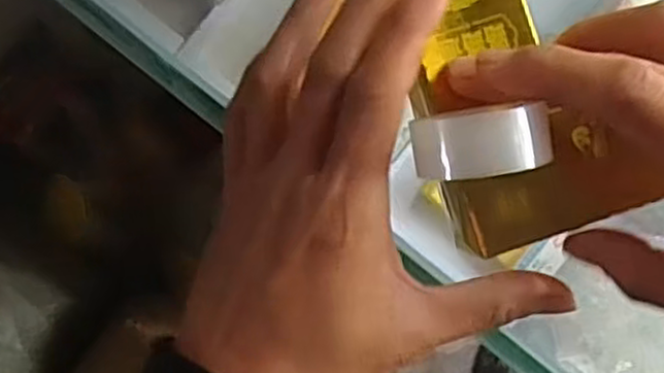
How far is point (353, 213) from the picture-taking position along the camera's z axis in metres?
0.235

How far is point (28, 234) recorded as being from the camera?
977 mm

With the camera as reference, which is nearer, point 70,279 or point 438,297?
point 438,297

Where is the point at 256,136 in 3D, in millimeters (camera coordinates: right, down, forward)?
(-26, -18, 258)

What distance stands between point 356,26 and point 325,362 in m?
0.110

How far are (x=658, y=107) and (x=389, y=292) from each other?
0.100 meters

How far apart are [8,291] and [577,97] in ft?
2.752

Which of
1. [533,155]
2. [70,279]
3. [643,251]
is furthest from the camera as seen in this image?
[70,279]

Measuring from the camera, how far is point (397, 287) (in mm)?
251

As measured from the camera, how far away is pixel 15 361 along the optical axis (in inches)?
35.23

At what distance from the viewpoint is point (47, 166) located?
1.045 m

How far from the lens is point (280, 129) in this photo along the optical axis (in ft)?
0.820

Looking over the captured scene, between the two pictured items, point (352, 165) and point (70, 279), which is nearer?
point (352, 165)

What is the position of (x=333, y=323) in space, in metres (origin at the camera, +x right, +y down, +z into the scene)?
(0.000, 0.044, 0.246)

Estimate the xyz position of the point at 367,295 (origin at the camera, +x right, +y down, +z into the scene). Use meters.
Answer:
(0.011, 0.035, 0.247)

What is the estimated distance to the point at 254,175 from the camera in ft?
0.856

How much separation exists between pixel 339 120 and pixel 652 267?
114 mm

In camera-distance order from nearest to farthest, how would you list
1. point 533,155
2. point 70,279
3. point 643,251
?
point 533,155 → point 643,251 → point 70,279

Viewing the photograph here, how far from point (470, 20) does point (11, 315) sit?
2.605ft

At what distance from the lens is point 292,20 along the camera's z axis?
25.8 centimetres

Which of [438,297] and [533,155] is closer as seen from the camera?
[533,155]

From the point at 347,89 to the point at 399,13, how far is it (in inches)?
1.13

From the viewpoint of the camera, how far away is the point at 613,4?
488mm
